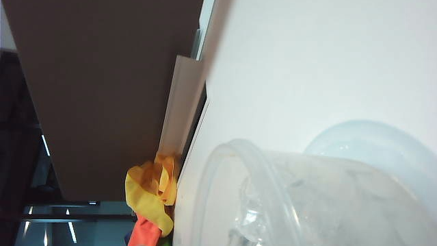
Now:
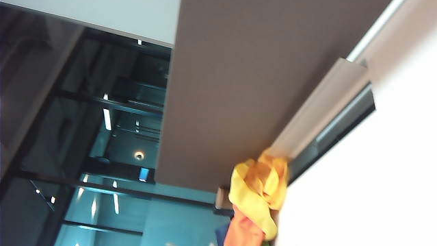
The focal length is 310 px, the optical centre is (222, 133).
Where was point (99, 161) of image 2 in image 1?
[41, 190]
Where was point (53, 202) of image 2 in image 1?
out of view
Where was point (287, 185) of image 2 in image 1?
[177, 180]
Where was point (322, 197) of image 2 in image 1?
[189, 185]
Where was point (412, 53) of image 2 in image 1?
[218, 45]
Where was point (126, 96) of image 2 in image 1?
hidden
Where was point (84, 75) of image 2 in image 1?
[13, 101]
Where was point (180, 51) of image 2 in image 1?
[29, 65]
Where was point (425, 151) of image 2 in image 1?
[222, 128]
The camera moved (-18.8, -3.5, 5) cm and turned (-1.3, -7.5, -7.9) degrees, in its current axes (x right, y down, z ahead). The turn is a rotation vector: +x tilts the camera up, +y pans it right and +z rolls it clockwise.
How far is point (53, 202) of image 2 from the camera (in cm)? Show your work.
Same point in image 1: out of view, so can't triangulate
Depth ≈ 416.8 cm
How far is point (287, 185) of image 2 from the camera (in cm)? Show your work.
Same point in image 1: (177, 180)
Lens distortion: small
With the camera's turn undone = (177, 180) rotated by (1.3, 7.5, 7.9) degrees = (212, 169)
Shift in x = 212 - 287 = -75 px
Pixels from centre = 212 - 222 = -10 px
Depth = (focal length × move right - pixels from centre × move ahead) / shift = (310 × (-18.8) - (-10) × 5) / (-75) = (-5828 - (-50)) / (-75) = -5778 / (-75) = 77.0 cm
